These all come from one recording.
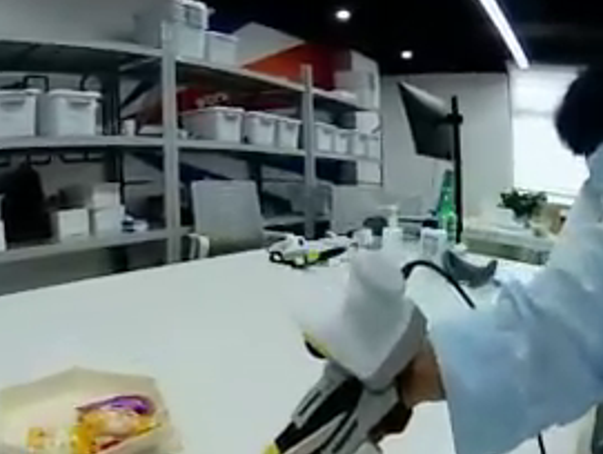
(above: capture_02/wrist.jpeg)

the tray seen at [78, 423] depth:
0.42 m
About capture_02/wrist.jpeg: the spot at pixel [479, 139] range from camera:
5.58 m
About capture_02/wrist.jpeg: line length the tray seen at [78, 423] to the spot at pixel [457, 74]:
6.36 m
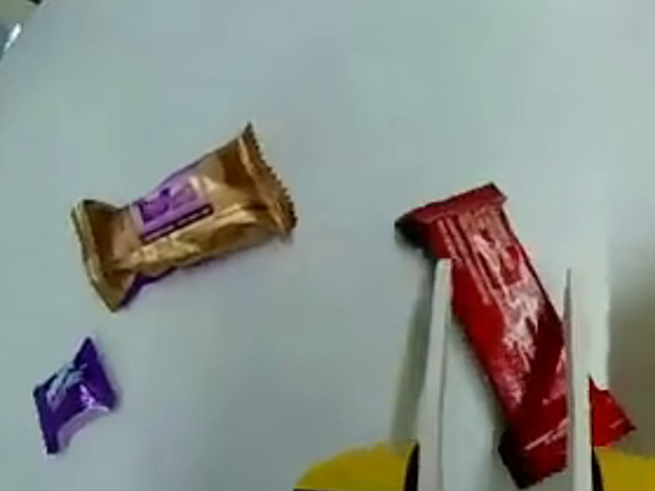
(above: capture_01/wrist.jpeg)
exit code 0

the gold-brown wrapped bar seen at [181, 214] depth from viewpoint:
0.16 m
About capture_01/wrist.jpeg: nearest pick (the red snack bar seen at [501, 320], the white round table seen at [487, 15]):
The red snack bar
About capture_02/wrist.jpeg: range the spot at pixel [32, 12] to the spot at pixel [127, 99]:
0.96 m
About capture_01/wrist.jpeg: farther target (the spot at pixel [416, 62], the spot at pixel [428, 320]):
The spot at pixel [416, 62]
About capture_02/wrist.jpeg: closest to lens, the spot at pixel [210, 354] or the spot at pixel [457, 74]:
The spot at pixel [210, 354]
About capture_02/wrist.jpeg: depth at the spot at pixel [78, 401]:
0.51 m
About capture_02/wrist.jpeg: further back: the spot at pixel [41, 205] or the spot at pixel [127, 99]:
The spot at pixel [127, 99]
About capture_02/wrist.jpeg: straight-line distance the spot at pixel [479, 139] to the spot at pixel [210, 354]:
5.60 m
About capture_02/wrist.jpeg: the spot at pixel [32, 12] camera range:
2.56 m
